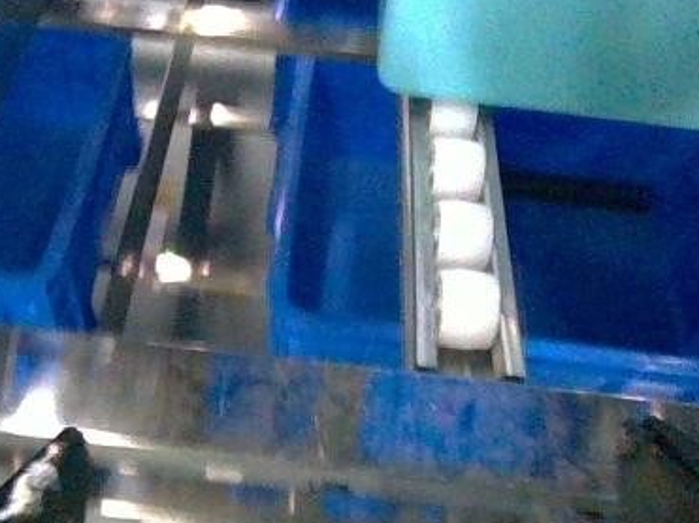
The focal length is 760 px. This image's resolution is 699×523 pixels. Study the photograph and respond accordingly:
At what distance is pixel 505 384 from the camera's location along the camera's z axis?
10.68 inches

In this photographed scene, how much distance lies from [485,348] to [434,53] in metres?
0.128

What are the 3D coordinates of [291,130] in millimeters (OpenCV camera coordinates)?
(-50, -111, 647)

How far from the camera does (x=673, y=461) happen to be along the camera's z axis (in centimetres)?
9.4

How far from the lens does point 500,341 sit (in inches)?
11.57

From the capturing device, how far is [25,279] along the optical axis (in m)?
0.535

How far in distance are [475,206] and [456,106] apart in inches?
2.38

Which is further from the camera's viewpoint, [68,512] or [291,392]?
[291,392]

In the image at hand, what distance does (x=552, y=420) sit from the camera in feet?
0.877

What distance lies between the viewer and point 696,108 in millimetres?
350

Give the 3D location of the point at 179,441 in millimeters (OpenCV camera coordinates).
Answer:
(-56, 59, 247)

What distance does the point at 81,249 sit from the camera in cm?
60.9

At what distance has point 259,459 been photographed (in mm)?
249

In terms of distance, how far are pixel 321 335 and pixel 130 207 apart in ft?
0.935

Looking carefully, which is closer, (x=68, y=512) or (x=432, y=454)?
(x=68, y=512)

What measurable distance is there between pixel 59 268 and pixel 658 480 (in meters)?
0.517

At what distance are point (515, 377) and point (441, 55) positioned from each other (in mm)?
141

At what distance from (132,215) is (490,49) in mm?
497

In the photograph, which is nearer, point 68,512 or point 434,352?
point 68,512

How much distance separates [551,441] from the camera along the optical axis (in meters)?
0.263

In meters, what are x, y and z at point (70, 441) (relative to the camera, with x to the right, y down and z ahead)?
(-0.034, 0.022, 0.091)
